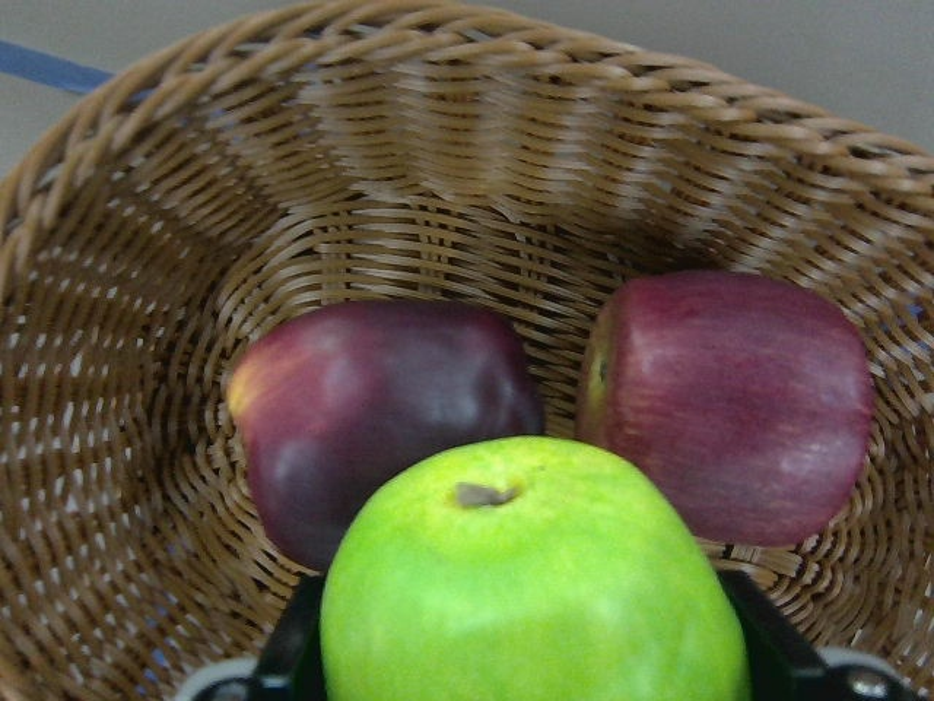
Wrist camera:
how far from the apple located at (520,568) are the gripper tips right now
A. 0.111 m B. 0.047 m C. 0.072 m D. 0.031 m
B. 0.047 m
